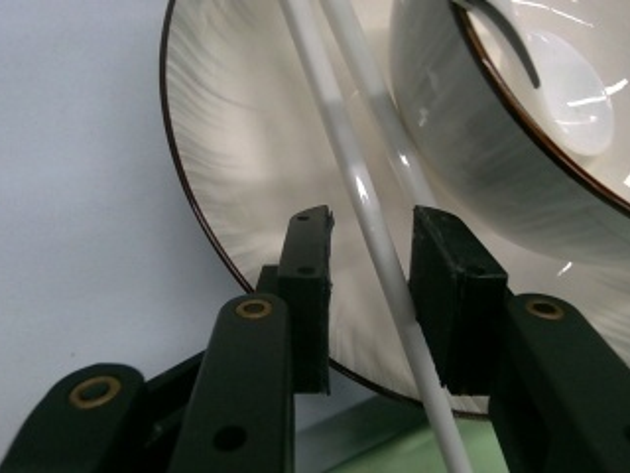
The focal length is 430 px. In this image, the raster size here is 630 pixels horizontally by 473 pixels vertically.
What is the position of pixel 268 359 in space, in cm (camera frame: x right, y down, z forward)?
(-0.6, 1.7, 6.1)

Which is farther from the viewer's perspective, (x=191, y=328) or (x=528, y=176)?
(x=191, y=328)

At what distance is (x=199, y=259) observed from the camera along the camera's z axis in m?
0.128

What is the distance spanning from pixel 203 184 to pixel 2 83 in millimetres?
76

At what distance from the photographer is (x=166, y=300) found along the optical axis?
0.123m

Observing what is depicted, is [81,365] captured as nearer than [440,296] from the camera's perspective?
No

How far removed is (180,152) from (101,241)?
42 mm

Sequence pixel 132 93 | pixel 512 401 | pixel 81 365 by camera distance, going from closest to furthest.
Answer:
pixel 512 401
pixel 81 365
pixel 132 93

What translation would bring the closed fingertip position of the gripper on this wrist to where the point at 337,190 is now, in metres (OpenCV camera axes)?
(-0.006, -0.017, 0.025)

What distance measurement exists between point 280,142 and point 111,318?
7.1cm

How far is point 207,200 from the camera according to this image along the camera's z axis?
0.105m

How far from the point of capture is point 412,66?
0.092 metres

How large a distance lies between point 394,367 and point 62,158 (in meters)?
0.110

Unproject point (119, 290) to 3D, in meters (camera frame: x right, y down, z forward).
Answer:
(-0.055, 0.015, 0.121)

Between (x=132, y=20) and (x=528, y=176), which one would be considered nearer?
(x=528, y=176)

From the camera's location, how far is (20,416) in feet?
0.359

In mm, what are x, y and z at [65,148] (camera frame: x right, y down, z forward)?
(-73, -26, 128)

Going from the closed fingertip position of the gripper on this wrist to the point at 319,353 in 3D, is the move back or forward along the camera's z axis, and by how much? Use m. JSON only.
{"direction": "back", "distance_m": 0.035}

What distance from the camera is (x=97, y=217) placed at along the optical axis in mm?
125

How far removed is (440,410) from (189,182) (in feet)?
0.243

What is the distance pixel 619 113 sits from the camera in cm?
13.5

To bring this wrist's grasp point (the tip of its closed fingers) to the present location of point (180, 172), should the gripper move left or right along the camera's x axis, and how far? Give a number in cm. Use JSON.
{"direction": "left", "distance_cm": 4.5}

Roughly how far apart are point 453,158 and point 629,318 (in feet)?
0.281

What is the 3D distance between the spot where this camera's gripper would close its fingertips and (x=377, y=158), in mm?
40

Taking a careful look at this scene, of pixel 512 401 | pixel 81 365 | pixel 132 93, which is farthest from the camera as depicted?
pixel 132 93

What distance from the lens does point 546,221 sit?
0.087m

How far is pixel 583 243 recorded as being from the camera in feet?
0.290
